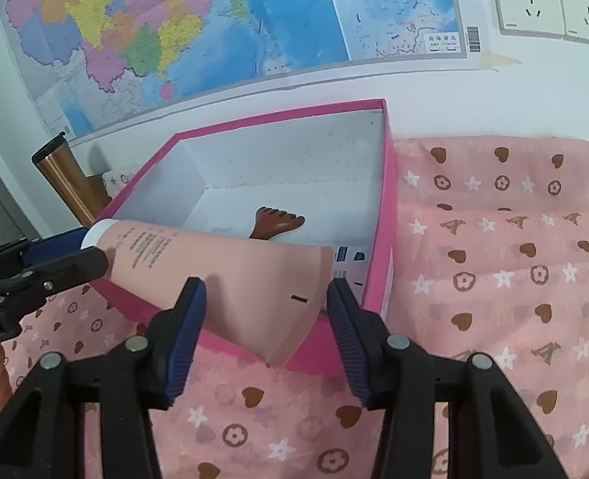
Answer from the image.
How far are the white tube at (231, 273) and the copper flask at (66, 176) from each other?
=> Just about 51.8 centimeters.
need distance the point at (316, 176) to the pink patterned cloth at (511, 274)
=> It comes to 25.8 centimeters.
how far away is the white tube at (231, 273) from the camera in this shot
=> 12.9 centimeters or so.
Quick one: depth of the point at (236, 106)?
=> 37.1 centimeters from the camera.
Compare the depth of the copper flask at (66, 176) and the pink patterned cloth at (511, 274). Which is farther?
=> the copper flask
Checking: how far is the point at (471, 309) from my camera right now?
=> Somewhere near 21.5 centimeters.
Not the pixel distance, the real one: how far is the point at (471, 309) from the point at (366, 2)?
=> Looks like 30.3 centimeters.
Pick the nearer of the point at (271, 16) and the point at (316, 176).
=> The nearer one is the point at (271, 16).
